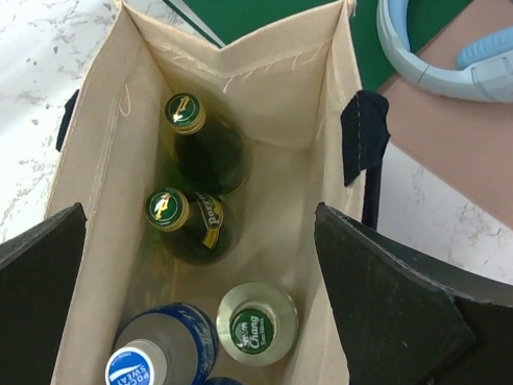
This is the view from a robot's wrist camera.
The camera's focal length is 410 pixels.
Query: Which of the blue-capped bottle seen at <165, 356> or the green bottle seen at <195, 222> would a wiper moving upward from the image's bottom border reach sooner?
Result: the blue-capped bottle
Query: If a loop walks image rows from top to bottom, which of the blue-capped bottle seen at <165, 356> or the green bottle seen at <195, 222> does it hit last?
Result: the blue-capped bottle
